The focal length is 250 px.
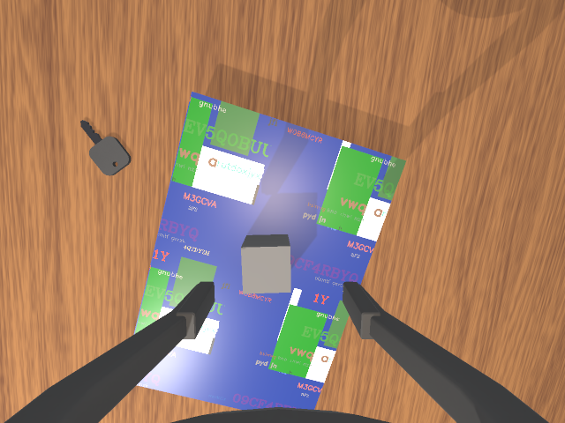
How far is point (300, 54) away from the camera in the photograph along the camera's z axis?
0.186 metres

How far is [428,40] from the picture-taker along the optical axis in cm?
18.7

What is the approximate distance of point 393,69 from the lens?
19.0 centimetres

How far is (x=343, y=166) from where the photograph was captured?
17.5cm

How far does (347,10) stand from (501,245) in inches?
9.02

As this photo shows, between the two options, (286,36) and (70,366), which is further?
(70,366)

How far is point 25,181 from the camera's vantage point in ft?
0.637

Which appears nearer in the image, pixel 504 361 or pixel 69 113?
pixel 69 113

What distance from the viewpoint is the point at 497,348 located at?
0.230m

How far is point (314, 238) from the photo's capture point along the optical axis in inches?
7.20

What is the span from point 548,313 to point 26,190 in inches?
18.01

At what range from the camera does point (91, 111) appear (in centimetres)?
18.8

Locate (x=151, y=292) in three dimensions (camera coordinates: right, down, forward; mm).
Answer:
(-98, 60, 185)

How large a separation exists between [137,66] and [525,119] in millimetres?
304

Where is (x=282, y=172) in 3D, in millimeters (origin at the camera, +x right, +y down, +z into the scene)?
(0, -28, 175)

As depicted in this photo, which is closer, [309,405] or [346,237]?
[346,237]

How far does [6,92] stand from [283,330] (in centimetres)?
27.4
